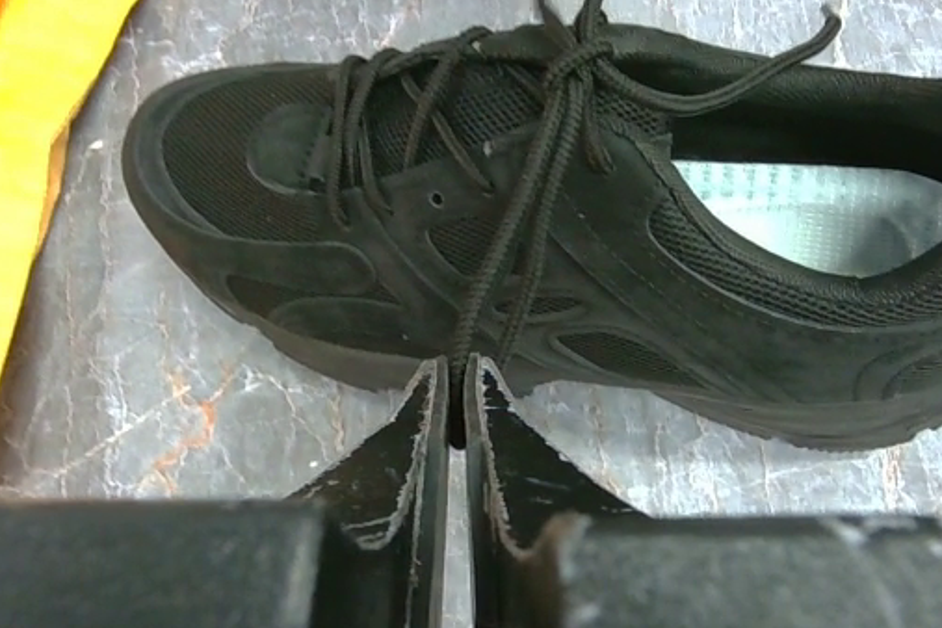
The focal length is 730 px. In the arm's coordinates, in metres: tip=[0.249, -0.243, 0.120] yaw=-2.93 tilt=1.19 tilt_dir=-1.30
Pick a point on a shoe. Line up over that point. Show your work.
Shoe: at (478, 190)
Spot straight below the gripper: (457, 376)
Offset right in the picture ~ 0.001 m
Offset up in the picture ~ 0.050 m
Picture right, in the arm's axes = (cos(yaw), sin(yaw)) = (cos(-2.93), sin(-2.93)) = (-0.978, -0.210)
Picture up, in the arm's axes = (-sin(yaw), cos(yaw)) = (0.210, -0.978)
Move = offset right * picture right + offset up * picture up = 0.001 * (-0.978, -0.210) + 0.050 * (0.210, -0.978) = (0.010, -0.049) m
Goal = tip + move = (0.249, -0.243) + (0.010, -0.049) = (0.259, -0.292) m
Length of the move = sqrt(0.010**2 + (-0.049)**2) = 0.050 m
Lined up before moving (within 0.02 m)? 0.050 >= 0.02, so no
